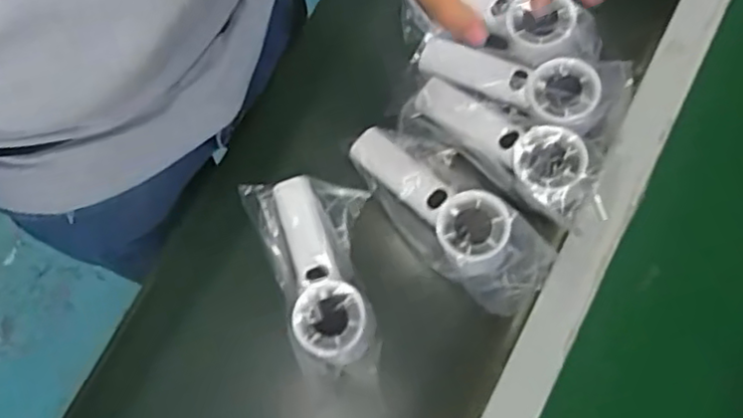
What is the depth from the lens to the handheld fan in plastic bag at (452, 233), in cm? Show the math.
Edge pixels: (363, 132), (531, 295)
True span parallel to the image plane: about 19.6 cm
Span in the image = sqrt((531 - 363)^2 + (295 - 132)^2) = 234 px
Focal length: about 670 px
Distance = focal length * true span / span in the image = 670 * 19.6 / 234 = 56.1 cm
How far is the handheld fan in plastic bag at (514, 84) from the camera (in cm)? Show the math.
Edge pixels: (414, 57), (631, 84)
True span parallel to the image plane: about 18.7 cm
Span in the image = sqrt((631 - 414)^2 + (84 - 57)^2) = 219 px
Distance = focal length * true span / span in the image = 670 * 18.7 / 219 = 57.2 cm
